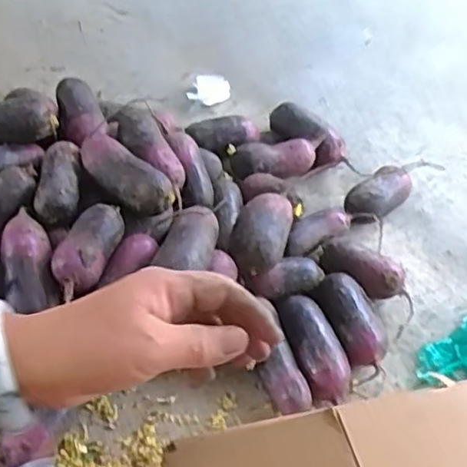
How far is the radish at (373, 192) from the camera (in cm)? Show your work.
Edge pixels: (346, 212), (406, 171)
Actual size: about 11.6 cm
Size in the image = sqrt((406 - 346)^2 + (212 - 171)^2) = 73 px
Focal length: about 620 px
Depth = focal length * actual size / size in the image = 620 * 11.6 / 73 = 98.5 cm
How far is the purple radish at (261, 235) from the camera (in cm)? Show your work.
Edge pixels: (271, 192), (246, 279)
Actual size: about 12.3 cm
Size in the image = sqrt((271 - 246)^2 + (279 - 192)^2) = 91 px
Depth = focal length * actual size / size in the image = 620 * 12.3 / 91 = 83.8 cm
